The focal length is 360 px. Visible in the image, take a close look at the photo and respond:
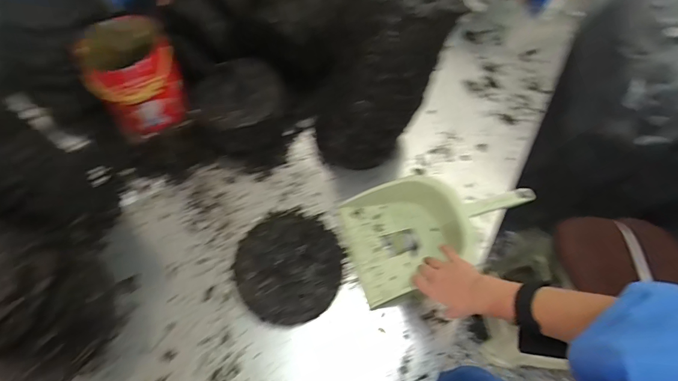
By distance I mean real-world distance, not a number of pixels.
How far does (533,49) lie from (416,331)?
0.94 m

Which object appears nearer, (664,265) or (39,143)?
(39,143)

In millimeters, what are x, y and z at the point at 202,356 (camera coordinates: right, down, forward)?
(-232, 283, 616)

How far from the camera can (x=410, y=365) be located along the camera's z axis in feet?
2.04

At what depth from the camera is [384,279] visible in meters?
0.70

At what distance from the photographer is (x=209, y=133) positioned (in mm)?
801

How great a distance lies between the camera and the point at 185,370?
0.60m

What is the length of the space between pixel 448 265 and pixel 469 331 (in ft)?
2.80

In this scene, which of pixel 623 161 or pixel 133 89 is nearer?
pixel 133 89

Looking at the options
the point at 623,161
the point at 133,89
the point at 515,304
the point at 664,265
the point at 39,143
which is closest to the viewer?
the point at 515,304

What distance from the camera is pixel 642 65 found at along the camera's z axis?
90.1 centimetres

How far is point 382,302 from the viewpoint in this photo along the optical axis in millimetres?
675

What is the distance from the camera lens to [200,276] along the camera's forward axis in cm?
68.7

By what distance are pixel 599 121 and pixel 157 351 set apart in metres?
1.23

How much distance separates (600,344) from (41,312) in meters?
0.64

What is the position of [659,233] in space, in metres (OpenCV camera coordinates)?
(0.826, 0.111, 0.933)

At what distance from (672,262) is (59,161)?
4.481 ft

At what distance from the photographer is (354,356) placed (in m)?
0.62

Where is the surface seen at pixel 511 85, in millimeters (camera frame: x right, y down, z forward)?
(466, -284, 979)

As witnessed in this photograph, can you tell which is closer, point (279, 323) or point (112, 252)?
point (279, 323)

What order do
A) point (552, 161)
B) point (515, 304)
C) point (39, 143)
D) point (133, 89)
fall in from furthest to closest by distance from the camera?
point (552, 161)
point (133, 89)
point (39, 143)
point (515, 304)

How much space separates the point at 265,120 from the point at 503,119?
0.59 metres

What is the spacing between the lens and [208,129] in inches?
31.38
